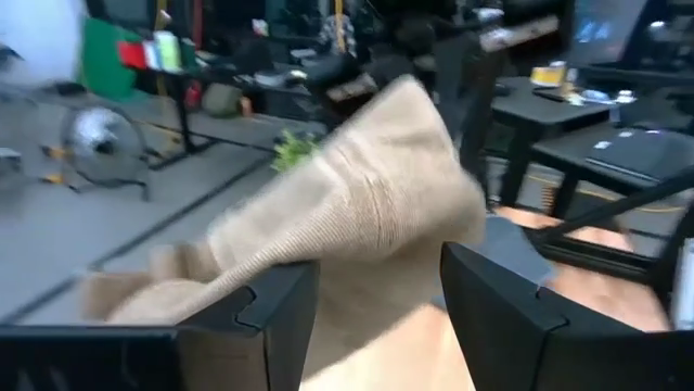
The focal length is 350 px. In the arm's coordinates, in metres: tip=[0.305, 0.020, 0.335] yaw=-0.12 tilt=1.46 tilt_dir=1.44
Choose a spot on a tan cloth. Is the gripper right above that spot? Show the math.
Tan cloth: at (382, 197)
Spot straight below the gripper: (382, 261)
Error right in the picture: about -0.002 m
Error up in the picture: about 0.004 m
Picture right, in the arm's axes = (cos(yaw), sin(yaw)) = (cos(-0.12), sin(-0.12)) = (0.993, -0.120)
Picture up, in the arm's axes = (-sin(yaw), cos(yaw)) = (0.120, 0.993)
Move = error right * picture right + error up * picture up = -0.002 * (0.993, -0.120) + 0.004 * (0.120, 0.993) = (-0.002, 0.004) m
Goal = tip + move = (0.305, 0.020) + (-0.002, 0.004) = (0.303, 0.024) m
Length of the move = sqrt((-0.002)^2 + 0.004^2) = 0.004 m
Lined up (within 0.02 m)? 0.004 < 0.02, so yes
